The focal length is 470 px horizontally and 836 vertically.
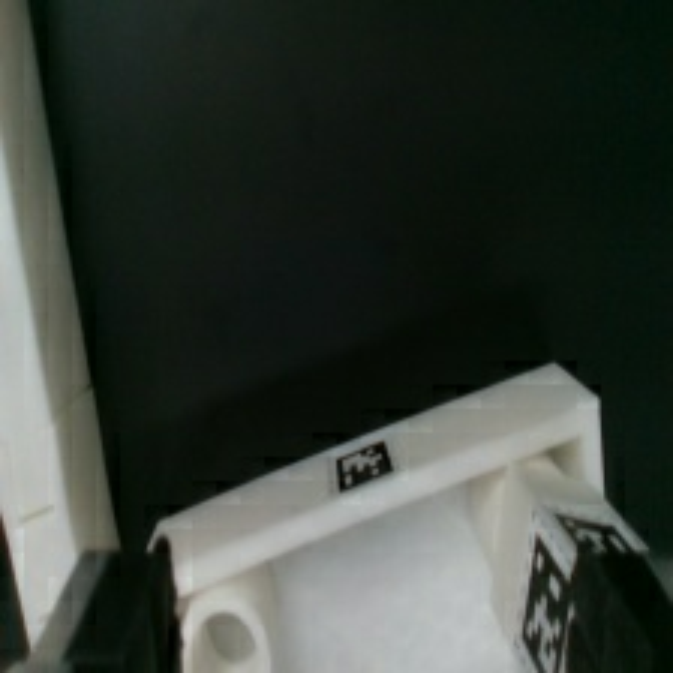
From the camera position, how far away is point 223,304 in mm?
184

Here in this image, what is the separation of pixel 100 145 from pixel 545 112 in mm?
169

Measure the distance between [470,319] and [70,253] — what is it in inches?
6.08

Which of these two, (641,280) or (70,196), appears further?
(641,280)

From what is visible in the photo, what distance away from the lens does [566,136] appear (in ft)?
0.617

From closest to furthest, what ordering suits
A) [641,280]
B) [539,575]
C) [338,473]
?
1. [539,575]
2. [338,473]
3. [641,280]

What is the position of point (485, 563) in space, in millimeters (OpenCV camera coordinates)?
(61, 55, 200)

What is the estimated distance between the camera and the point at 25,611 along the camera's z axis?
16.0 cm

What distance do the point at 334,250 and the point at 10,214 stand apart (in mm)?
107

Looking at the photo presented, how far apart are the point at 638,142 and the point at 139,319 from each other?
7.88 inches

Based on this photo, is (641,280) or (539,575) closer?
(539,575)

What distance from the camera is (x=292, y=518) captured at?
6.44 inches

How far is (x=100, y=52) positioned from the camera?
0.172 meters

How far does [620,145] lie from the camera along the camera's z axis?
190 mm

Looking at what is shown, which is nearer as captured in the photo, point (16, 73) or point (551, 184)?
point (16, 73)

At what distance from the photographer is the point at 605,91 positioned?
0.615 ft

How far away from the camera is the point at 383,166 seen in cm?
18.4

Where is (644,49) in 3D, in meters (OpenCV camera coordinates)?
(0.119, -0.062, 0.187)

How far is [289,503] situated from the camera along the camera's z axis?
0.170 metres

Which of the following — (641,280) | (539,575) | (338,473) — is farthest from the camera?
(641,280)

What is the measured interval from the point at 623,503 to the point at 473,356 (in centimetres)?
7.7

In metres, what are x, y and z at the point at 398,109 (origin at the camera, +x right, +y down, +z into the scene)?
(0.022, -0.048, 0.182)

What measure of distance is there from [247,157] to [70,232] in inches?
2.65
